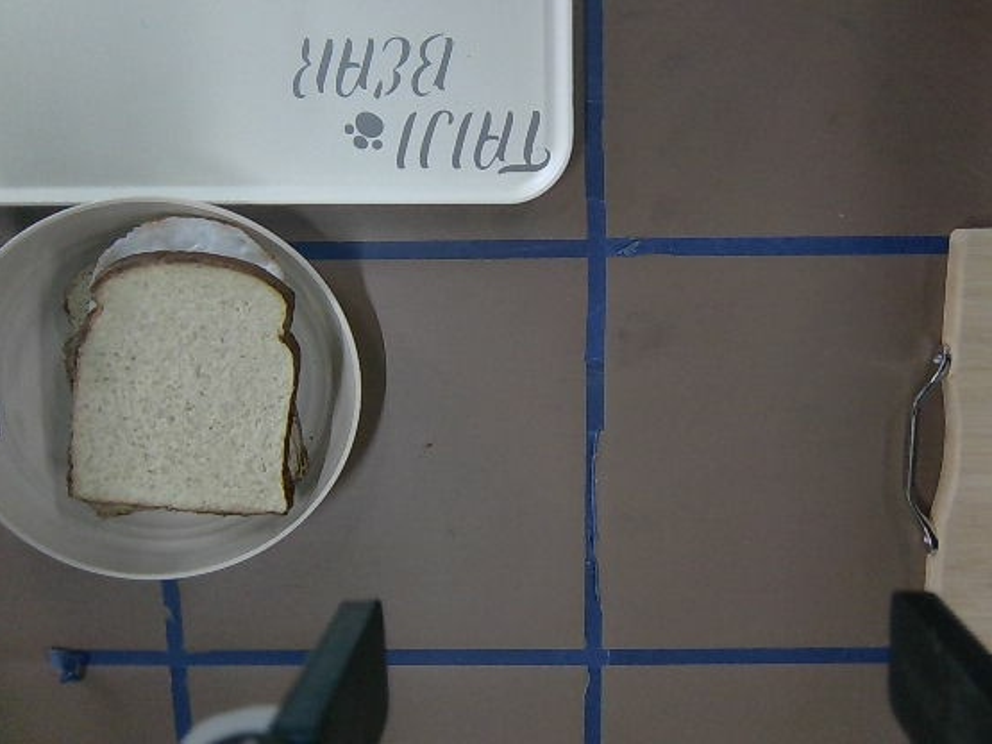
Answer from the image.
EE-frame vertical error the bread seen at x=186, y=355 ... Up: 0.01 meters.
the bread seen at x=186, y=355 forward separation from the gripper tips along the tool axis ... 0.25 meters.
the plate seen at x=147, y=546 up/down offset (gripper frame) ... Down: 0.10 meters.
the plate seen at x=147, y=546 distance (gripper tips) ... 0.40 meters.
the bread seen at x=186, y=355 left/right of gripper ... Left.
